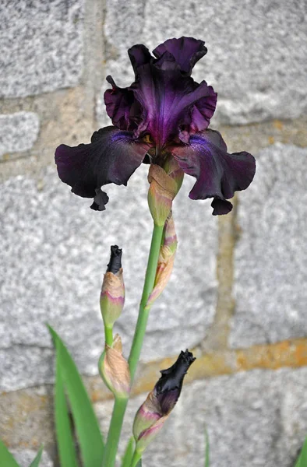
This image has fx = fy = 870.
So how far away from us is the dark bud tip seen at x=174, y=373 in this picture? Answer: 59.3cm
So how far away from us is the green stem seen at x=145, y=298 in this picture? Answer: 58.1cm
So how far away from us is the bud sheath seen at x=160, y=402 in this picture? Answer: 59.5cm
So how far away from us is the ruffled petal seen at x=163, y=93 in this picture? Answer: 54.6cm
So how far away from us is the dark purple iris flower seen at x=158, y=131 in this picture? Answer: 55.2cm
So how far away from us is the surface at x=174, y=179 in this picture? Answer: 56.1cm
